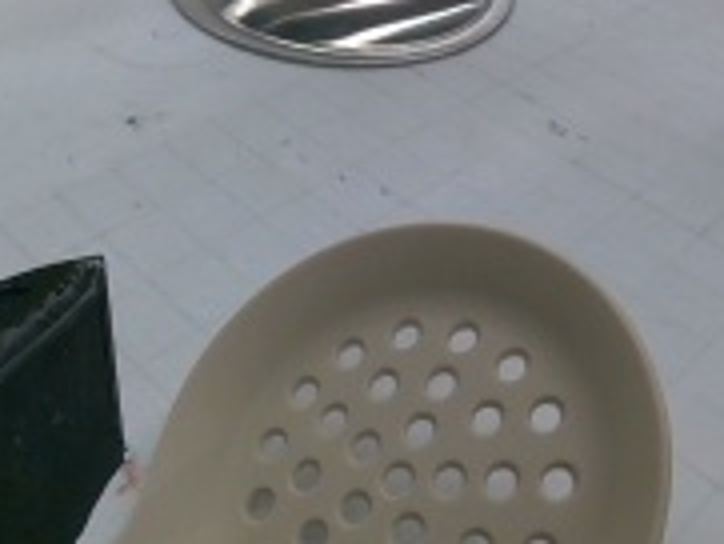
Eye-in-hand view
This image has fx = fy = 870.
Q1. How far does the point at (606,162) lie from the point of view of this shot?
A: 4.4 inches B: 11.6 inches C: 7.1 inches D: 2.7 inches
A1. B: 11.6 inches

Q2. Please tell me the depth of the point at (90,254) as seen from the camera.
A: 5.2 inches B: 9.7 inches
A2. B: 9.7 inches

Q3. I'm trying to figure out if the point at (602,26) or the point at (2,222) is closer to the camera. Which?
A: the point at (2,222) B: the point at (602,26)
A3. A: the point at (2,222)

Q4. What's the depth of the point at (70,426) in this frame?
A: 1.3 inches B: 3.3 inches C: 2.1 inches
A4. B: 3.3 inches

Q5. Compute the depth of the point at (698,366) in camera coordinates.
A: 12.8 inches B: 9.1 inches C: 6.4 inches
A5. B: 9.1 inches

